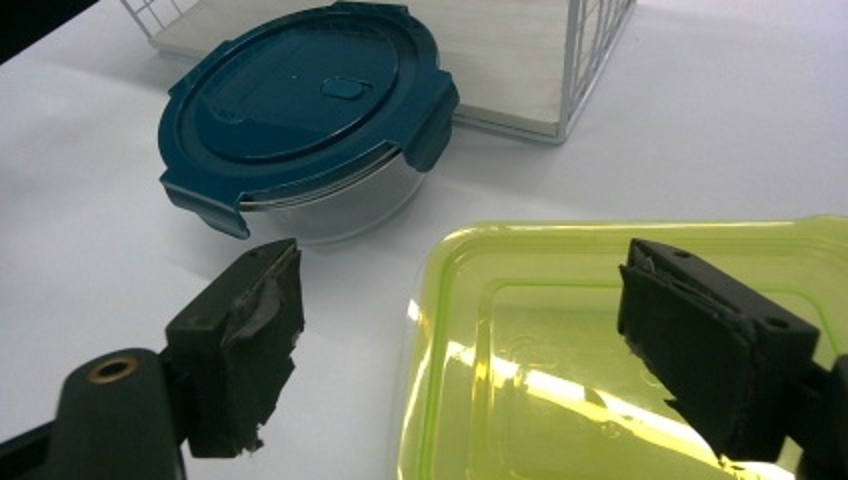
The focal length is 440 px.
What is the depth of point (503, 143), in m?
0.266
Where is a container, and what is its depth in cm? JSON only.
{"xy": [525, 49], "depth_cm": 28.8}
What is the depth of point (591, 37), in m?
0.279
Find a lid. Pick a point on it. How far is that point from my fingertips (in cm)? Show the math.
Where the fingertips would meet: at (457, 265), depth ≈ 11.2 cm
Lid: at (323, 95), depth ≈ 20.9 cm
Ahead = object depth − fingertip depth = 20.9 − 11.2 = 9.7 cm
Right of the fingertips ≈ -5.7 cm
Down from the fingertips ≈ -7.6 cm
Distance = √(ahead² + right² + down²) = √(9.7² + (-5.7)² + (-7.6)²) = 13.6 cm
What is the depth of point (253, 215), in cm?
19.7
